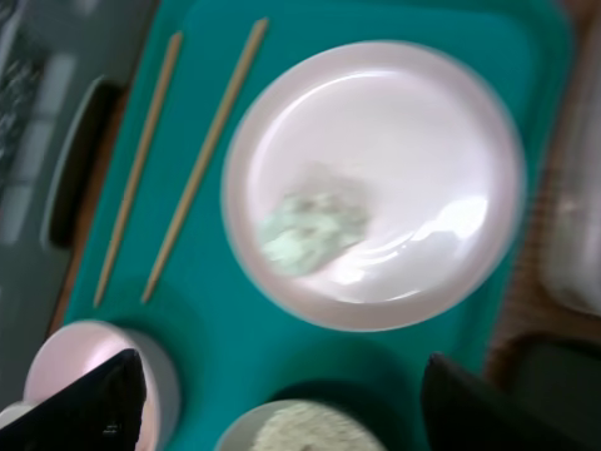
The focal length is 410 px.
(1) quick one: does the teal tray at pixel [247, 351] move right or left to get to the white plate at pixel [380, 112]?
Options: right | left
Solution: right
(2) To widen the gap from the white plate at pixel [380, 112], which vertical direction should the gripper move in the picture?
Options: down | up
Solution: down
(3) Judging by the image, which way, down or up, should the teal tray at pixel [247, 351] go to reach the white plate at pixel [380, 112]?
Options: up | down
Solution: up
